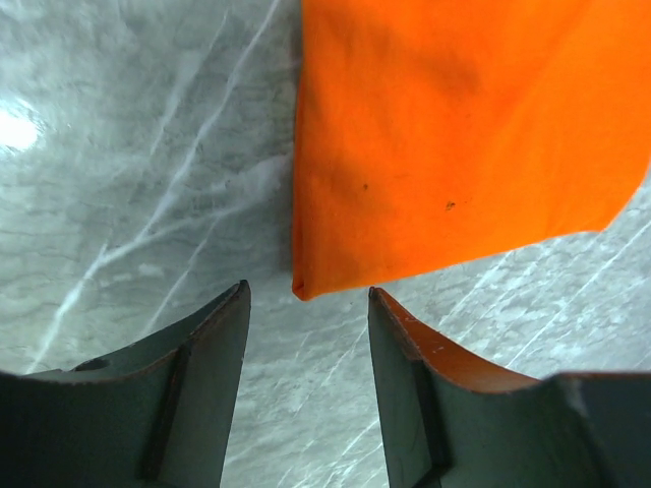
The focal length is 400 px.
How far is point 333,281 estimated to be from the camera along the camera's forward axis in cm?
17.1

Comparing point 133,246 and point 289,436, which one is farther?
point 289,436

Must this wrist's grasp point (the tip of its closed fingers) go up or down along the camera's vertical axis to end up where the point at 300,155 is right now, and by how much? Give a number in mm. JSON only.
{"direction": "up", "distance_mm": 50}

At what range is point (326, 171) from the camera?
0.146 m

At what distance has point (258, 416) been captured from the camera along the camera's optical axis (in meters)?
0.215

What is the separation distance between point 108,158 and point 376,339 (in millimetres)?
102

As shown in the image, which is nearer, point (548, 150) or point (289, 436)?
point (548, 150)

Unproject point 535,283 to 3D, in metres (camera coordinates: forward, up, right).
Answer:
(0.261, -0.024, 0.139)

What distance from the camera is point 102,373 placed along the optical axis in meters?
0.067

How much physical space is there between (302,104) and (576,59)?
0.122 meters

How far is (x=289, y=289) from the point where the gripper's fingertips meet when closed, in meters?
0.031

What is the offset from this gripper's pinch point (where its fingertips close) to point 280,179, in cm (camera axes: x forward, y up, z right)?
(0.1, 4.3, -1.1)

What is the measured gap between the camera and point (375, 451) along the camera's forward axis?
28.9 cm

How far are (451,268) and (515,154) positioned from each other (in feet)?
0.224

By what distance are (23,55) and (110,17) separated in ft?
0.079

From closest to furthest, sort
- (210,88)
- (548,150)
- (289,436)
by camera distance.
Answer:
(210,88) < (548,150) < (289,436)

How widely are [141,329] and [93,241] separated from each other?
0.043 meters

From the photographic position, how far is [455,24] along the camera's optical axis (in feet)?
0.449

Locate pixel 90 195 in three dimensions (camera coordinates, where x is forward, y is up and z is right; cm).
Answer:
(12.6, 1.6, -7.5)

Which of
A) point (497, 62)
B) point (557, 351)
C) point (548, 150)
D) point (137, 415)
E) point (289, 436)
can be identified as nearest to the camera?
point (137, 415)

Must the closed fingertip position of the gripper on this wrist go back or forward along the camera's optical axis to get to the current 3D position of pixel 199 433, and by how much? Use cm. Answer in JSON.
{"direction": "back", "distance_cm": 5.7}

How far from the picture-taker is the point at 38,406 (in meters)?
0.045

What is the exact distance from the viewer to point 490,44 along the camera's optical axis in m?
0.146

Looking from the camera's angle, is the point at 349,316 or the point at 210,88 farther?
the point at 349,316

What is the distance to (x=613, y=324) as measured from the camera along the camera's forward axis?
13.79 inches

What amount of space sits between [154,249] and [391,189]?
94mm

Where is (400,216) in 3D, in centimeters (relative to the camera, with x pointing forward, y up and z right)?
(17.0, 1.3, 3.3)
